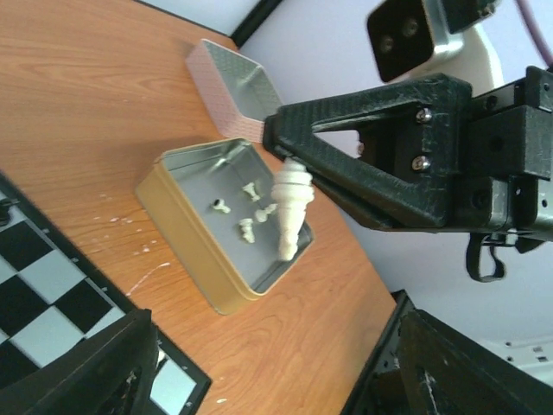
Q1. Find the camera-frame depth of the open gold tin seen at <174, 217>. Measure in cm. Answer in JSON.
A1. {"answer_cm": 34.7}

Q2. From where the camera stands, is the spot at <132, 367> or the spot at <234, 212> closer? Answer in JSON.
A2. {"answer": "spot at <132, 367>"}

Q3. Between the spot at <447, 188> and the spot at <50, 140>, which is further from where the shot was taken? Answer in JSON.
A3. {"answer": "spot at <50, 140>"}

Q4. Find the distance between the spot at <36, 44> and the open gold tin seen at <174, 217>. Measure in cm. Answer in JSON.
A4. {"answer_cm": 25.2}

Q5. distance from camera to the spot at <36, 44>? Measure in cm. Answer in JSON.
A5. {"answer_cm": 37.2}

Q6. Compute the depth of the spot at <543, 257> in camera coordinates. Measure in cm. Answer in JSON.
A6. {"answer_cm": 61.6}

